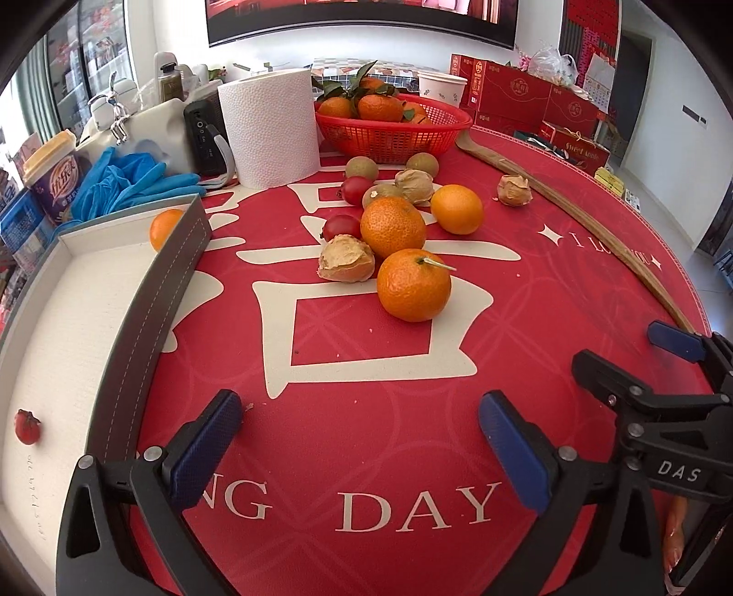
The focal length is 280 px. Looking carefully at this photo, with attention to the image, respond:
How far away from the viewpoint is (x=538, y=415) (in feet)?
0.347

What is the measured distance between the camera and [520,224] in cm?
19.1

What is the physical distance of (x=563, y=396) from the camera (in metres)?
0.110

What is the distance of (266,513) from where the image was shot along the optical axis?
8.4cm

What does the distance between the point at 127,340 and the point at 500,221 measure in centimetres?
24.8

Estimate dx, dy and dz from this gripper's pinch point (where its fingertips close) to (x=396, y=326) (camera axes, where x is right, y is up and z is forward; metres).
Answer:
(0.018, 0.028, 0.004)

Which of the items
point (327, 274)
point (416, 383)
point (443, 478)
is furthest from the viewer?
point (327, 274)

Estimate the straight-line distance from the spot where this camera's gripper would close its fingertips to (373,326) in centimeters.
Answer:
3.0

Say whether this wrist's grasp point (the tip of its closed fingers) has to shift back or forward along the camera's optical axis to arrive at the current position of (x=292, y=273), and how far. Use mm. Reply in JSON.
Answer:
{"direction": "forward", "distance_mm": 25}

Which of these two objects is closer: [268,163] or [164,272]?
[164,272]

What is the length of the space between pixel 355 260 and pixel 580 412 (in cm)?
13.9

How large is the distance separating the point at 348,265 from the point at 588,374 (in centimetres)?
13.2

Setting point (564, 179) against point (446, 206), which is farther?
point (564, 179)

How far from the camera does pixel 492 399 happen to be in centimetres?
9.6

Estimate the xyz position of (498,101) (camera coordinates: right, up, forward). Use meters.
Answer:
(0.658, 1.002, 0.929)

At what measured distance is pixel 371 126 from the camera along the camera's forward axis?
7.18 inches

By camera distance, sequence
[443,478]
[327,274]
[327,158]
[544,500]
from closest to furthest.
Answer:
[544,500]
[443,478]
[327,274]
[327,158]

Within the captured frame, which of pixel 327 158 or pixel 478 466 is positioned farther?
pixel 327 158

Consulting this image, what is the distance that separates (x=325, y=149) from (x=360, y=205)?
127mm

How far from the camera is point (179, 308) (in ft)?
0.461

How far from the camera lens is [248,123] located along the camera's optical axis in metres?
0.165

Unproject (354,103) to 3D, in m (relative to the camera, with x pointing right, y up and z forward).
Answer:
(-0.005, 0.198, 0.213)

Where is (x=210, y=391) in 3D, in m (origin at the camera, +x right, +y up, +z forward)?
(-0.069, -0.036, 0.114)

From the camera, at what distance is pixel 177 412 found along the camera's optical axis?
0.106 metres

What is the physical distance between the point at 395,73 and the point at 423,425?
5.205 ft

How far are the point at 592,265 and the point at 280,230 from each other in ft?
0.799

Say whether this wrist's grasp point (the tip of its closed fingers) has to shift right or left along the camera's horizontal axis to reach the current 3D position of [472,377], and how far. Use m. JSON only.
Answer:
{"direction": "right", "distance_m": 0.052}
